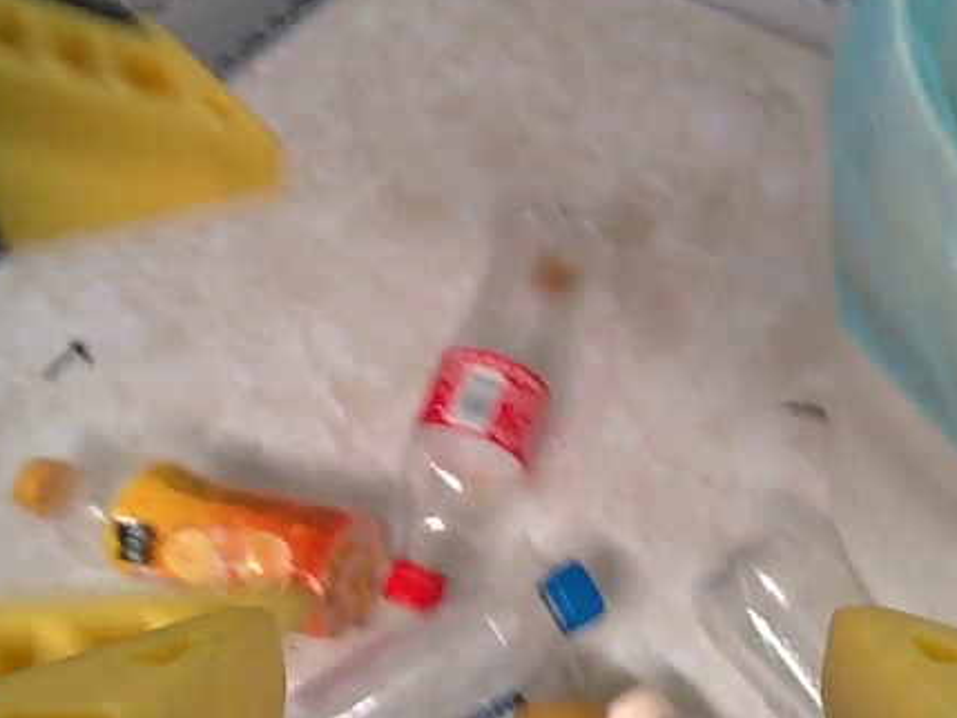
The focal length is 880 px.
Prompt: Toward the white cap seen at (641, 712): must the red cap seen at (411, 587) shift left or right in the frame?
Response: Right

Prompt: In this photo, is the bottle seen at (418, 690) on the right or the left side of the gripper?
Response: Left

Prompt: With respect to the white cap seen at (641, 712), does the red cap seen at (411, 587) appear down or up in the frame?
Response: Up

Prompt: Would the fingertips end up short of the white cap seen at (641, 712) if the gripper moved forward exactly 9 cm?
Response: Yes

